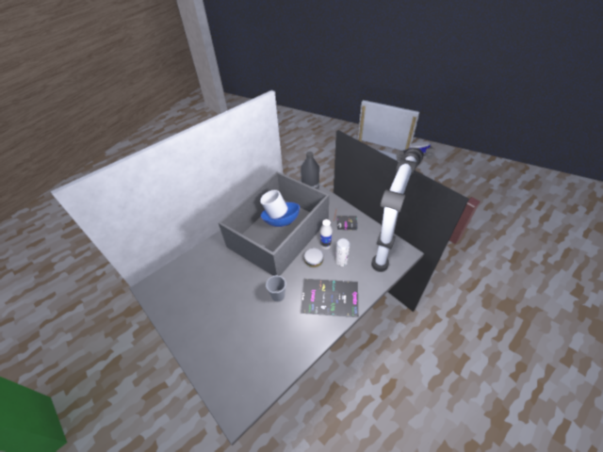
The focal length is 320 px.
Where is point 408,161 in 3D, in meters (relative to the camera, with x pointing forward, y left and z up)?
(1.155, -0.381, 0.230)

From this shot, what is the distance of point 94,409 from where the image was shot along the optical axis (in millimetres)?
1885

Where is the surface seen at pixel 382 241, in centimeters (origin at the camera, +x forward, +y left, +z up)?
(123.5, -31.1, -5.9)

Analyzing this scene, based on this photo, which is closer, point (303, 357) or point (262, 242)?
point (303, 357)

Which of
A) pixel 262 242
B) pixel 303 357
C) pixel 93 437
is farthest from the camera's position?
pixel 93 437

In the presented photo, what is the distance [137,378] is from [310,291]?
1.42 m

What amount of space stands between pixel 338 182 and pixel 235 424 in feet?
4.67

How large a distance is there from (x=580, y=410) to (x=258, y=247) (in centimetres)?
201.5

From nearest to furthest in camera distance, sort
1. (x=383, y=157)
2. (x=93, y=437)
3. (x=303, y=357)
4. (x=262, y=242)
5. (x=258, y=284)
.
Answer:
1. (x=303, y=357)
2. (x=258, y=284)
3. (x=262, y=242)
4. (x=383, y=157)
5. (x=93, y=437)

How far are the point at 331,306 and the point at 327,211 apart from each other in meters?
0.46

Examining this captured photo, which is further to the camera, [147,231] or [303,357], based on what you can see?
[147,231]

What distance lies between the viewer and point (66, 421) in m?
1.85

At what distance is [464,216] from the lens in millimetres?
2348

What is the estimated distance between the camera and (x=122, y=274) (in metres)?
1.59

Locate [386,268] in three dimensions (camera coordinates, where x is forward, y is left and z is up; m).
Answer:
(1.364, -0.359, -0.180)

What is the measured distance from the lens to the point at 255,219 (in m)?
1.58

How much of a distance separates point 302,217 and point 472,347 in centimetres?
140.7

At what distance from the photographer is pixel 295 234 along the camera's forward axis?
1.33 meters

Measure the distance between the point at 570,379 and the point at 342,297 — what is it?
1.65 metres

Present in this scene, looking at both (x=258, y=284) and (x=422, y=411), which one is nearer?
(x=258, y=284)

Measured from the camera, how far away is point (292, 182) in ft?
5.04

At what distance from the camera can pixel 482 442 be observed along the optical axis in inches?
67.33

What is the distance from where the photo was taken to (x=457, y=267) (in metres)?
2.42
